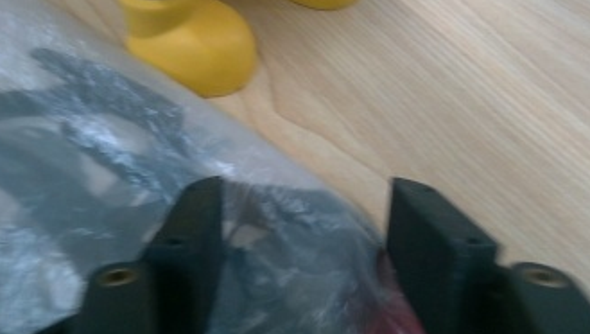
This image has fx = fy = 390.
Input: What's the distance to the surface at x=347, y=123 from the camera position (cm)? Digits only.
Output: 13.7
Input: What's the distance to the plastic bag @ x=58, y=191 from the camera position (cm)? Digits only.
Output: 10.7
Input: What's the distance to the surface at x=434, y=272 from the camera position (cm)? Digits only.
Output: 7.4
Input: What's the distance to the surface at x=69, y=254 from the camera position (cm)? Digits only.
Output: 9.8
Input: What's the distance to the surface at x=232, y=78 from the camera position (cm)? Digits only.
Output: 13.5
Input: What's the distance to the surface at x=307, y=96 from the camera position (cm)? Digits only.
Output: 14.2
